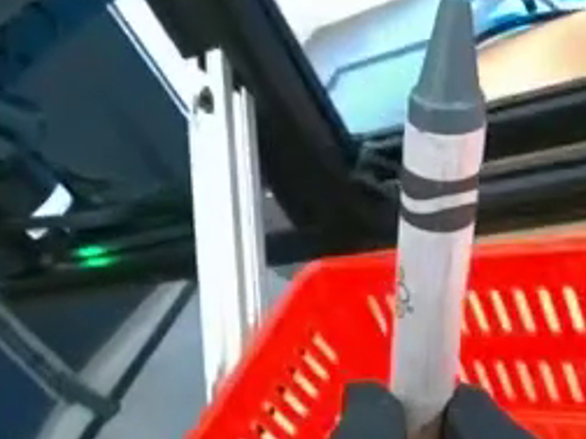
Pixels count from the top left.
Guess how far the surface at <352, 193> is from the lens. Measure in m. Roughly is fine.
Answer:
Roughly 0.32 m
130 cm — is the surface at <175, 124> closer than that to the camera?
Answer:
Nope
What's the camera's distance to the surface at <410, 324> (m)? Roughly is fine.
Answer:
Roughly 0.09 m
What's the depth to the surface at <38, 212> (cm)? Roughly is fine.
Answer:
Roughly 48 cm
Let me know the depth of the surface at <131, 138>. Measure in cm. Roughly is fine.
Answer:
Roughly 237 cm
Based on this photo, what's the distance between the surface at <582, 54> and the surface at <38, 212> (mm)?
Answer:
Roughly 329 mm
